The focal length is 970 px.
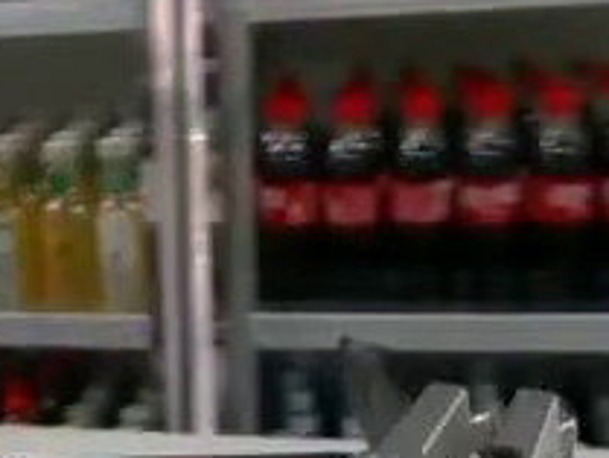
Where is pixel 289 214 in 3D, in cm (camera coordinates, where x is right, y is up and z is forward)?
(-1.9, 1.6, 102.9)

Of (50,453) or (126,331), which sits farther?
(126,331)

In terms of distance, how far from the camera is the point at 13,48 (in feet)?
4.46

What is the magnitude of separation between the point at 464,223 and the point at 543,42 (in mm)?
387

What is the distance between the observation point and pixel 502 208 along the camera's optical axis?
3.417 feet

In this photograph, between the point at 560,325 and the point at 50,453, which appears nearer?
the point at 50,453

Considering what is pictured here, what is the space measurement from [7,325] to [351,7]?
0.53m

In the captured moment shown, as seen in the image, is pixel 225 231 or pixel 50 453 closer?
pixel 50 453

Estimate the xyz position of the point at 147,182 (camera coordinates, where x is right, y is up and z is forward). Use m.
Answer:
(-0.180, 0.053, 1.084)

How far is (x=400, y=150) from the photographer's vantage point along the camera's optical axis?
1.04 m

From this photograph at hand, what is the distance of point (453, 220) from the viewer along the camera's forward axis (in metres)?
1.06

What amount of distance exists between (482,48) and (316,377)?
1.693ft

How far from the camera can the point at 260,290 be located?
1037 millimetres

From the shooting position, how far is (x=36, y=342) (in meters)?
1.10

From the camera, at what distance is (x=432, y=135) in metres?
1.04

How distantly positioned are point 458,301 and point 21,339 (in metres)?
0.49

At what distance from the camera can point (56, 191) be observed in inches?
43.24

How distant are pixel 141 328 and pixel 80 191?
174mm

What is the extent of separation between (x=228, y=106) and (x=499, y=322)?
0.36 m

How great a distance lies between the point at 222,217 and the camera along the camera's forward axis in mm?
960

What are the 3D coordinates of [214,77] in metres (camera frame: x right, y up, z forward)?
(-0.090, 0.148, 0.935)
